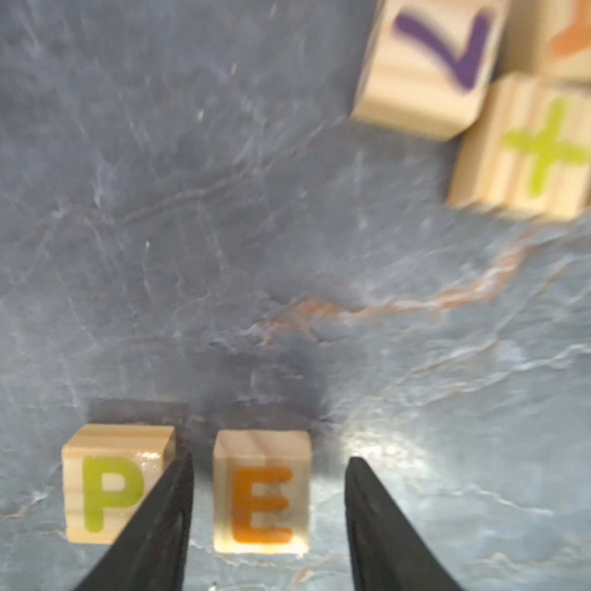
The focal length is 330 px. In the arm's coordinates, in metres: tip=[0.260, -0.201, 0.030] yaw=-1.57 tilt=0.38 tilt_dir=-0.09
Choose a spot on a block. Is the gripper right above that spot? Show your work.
Block: at (260, 460)
Spot straight below the gripper: (257, 473)
Error right in the image ≈ 0.001 m
Error up in the image ≈ 0.004 m
Image right, in the arm's axes = (cos(yaw), sin(yaw)) = (cos(-1.57), sin(-1.57)) = (0.001, -1.000)
Image up, in the arm's axes = (-sin(yaw), cos(yaw)) = (1.000, 0.001)
Move = error right × image right + error up × image up = 0.001 × (0.001, -1.000) + 0.004 × (1.000, 0.001) = (0.004, -0.001) m
Goal = tip + move = (0.260, -0.201) + (0.004, -0.001) = (0.264, -0.202) m
Length of the move = √(0.004² + (-0.001)²) = 0.004 m
Lined up (within 0.02 m)? 0.004 < 0.02, so yes
